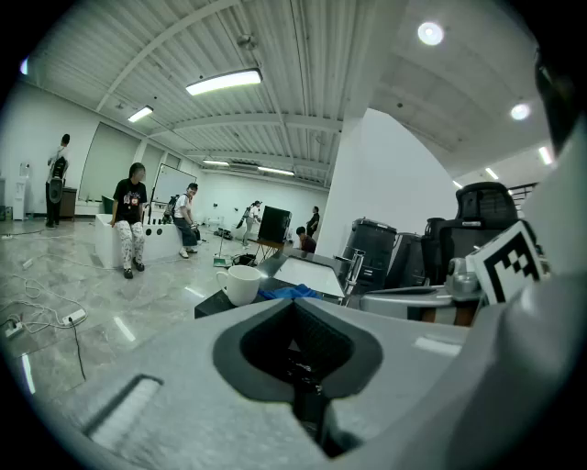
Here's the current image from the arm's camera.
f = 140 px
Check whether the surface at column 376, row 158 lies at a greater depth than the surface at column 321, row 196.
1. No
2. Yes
1
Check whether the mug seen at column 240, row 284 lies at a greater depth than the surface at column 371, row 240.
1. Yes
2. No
2
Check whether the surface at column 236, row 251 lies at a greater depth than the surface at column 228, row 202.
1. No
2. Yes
1
